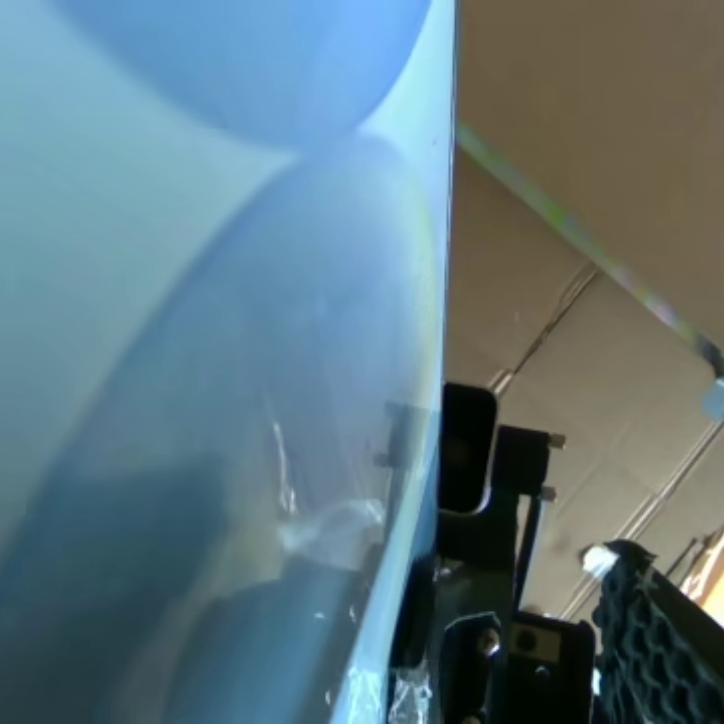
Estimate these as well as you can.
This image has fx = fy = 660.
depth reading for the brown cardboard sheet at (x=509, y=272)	1012 mm.
